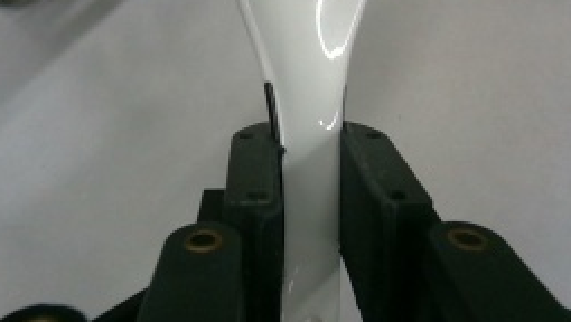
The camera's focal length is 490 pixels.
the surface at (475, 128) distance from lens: 18 centimeters
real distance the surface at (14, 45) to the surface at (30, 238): 7 centimeters
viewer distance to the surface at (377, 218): 7 centimeters
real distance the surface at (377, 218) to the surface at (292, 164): 2 centimeters
